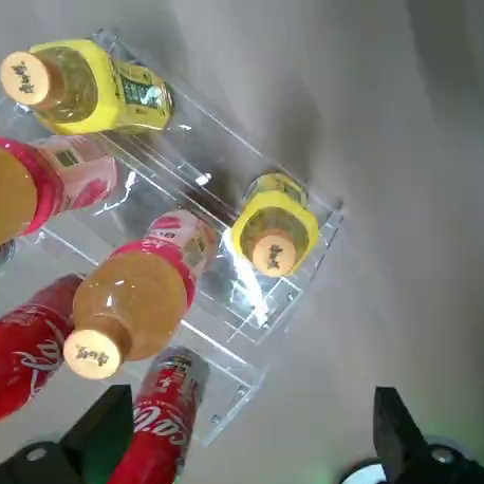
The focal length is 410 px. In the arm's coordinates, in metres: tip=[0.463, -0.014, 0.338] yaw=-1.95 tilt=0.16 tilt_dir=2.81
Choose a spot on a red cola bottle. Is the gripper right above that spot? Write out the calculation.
Red cola bottle: at (161, 419)
Spot straight below the gripper: (273, 221)
Offset right in the picture ≈ -0.072 m
Offset up in the picture ≈ -0.088 m
Picture right, in the arm's axes = (cos(yaw), sin(yaw)) = (cos(-1.95), sin(-1.95)) = (-0.370, -0.929)
Picture up, in the arm's axes = (-sin(yaw), cos(yaw)) = (0.929, -0.370)
Move = offset right × picture right + offset up × picture up = -0.072 × (-0.370, -0.929) + (-0.088) × (0.929, -0.370) = (-0.055, 0.099) m
Goal = tip + move = (0.463, -0.014) + (-0.055, 0.099) = (0.408, 0.085) m
Length of the move = √((-0.055)² + 0.099²) = 0.113 m
Lined up (within 0.02 m)? 0.113 ≥ 0.02, so no
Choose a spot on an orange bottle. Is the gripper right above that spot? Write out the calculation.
Orange bottle: at (134, 305)
Spot straight below the gripper: (273, 221)
Offset right in the picture ≈ -0.075 m
Offset up in the picture ≈ 0.001 m
Picture right, in the arm's axes = (cos(yaw), sin(yaw)) = (cos(-1.95), sin(-1.95)) = (-0.370, -0.929)
Picture up, in the arm's axes = (-sin(yaw), cos(yaw)) = (0.929, -0.370)
Move = offset right × picture right + offset up × picture up = -0.075 × (-0.370, -0.929) + 0.001 × (0.929, -0.370) = (0.029, 0.069) m
Goal = tip + move = (0.463, -0.014) + (0.029, 0.069) = (0.492, 0.055) m
Length of the move = √(0.029² + 0.069²) = 0.075 m
Lined up (within 0.02 m)? 0.075 ≥ 0.02, so no
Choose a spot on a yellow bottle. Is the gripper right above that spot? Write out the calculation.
Yellow bottle: at (273, 227)
Spot straight below the gripper: (273, 221)
Offset right in the picture ≈ 0.003 m
Offset up in the picture ≈ 0.035 m
Picture right, in the arm's axes = (cos(yaw), sin(yaw)) = (cos(-1.95), sin(-1.95)) = (-0.370, -0.929)
Picture up, in the arm's axes = (-sin(yaw), cos(yaw)) = (0.929, -0.370)
Move = offset right × picture right + offset up × picture up = 0.003 × (-0.370, -0.929) + 0.035 × (0.929, -0.370) = (0.031, -0.016) m
Goal = tip + move = (0.463, -0.014) + (0.031, -0.016) = (0.494, -0.030) m
Length of the move = √(0.031² + (-0.016)²) = 0.035 m
Lined up (within 0.02 m)? 0.035 ≥ 0.02, so no
